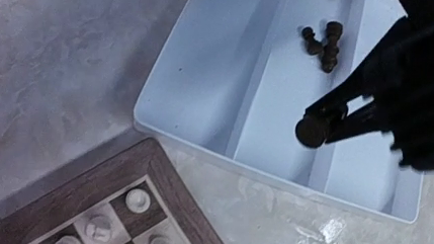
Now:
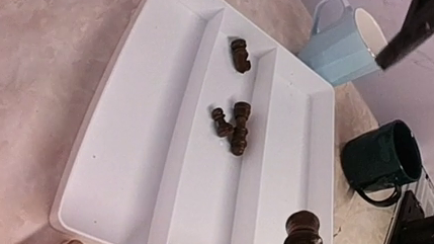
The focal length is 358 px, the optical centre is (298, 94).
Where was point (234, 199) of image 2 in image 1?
hidden
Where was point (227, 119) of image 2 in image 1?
[317, 39]
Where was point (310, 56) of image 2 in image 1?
out of view
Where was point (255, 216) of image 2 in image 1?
hidden
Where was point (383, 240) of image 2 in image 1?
out of view
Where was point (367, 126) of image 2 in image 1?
out of view
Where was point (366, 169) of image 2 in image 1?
out of view
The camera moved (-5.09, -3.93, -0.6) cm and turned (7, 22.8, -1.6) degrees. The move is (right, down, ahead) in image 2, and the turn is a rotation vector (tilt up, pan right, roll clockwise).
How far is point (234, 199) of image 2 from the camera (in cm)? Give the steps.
Same point in image 1: hidden, so can't triangulate
Depth by eye: about 32.3 cm
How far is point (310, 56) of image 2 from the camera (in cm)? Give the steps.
Same point in image 1: out of view, so can't triangulate
Depth by eye: about 47.1 cm
